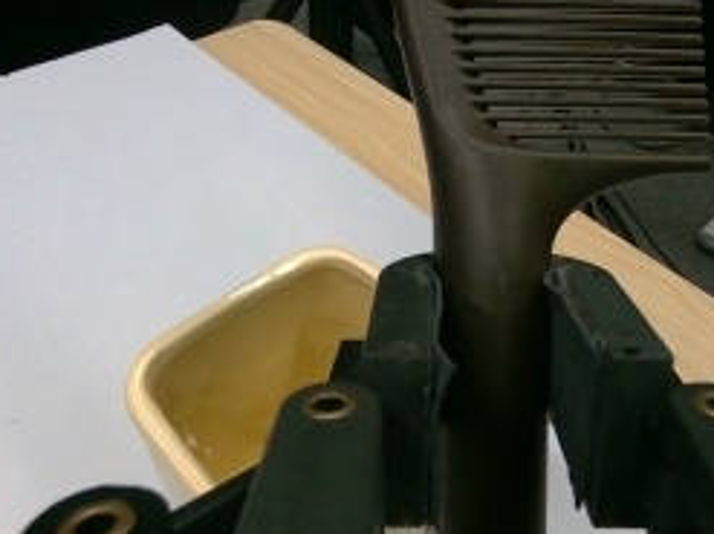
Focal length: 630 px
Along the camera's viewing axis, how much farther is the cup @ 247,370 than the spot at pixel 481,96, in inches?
about 5.2 inches

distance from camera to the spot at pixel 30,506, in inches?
about 10.4 inches

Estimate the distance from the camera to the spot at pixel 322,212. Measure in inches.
about 14.8 inches

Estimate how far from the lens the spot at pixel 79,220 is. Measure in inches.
about 14.5 inches

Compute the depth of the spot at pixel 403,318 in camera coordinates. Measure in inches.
about 3.2 inches

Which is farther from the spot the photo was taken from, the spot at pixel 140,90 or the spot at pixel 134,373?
the spot at pixel 140,90

